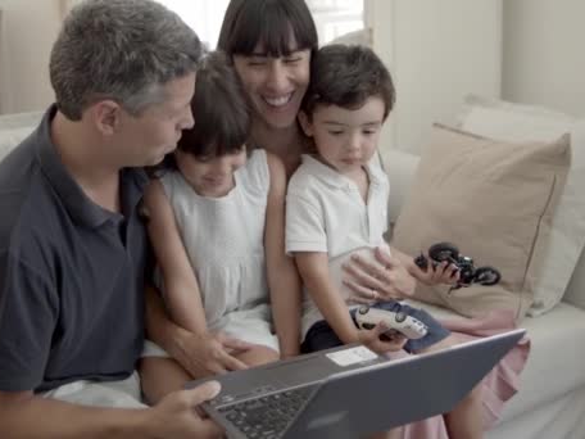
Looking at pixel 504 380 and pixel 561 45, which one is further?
pixel 561 45

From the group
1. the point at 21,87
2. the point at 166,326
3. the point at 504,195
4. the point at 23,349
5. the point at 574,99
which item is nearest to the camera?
the point at 23,349

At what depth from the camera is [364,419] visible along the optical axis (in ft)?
4.02

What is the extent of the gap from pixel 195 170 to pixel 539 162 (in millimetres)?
823

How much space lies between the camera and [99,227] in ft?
4.53

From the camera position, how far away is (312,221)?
163 centimetres

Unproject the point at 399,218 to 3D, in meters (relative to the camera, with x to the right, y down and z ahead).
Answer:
(0.26, 0.00, 2.14)

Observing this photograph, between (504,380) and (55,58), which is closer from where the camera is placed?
(55,58)

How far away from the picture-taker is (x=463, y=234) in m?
1.97

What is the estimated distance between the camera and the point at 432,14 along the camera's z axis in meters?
2.86

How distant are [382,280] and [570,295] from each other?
666mm

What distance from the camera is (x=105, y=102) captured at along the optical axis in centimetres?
125

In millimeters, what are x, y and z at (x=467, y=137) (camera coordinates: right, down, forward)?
(415, -193, 2122)

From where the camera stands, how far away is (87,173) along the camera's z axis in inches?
53.9

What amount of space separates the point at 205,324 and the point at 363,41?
92 centimetres

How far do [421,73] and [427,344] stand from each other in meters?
1.52

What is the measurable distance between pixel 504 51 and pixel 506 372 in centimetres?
138

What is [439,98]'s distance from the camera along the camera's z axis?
9.49 feet

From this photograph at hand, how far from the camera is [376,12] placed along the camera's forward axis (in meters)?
3.08

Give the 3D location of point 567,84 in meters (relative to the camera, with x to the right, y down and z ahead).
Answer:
(0.80, -0.39, 2.60)

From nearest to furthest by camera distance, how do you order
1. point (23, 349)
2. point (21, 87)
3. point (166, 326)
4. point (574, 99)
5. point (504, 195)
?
point (23, 349) < point (166, 326) < point (504, 195) < point (574, 99) < point (21, 87)

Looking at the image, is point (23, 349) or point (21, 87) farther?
point (21, 87)

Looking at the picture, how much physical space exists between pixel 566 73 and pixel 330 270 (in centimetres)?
128
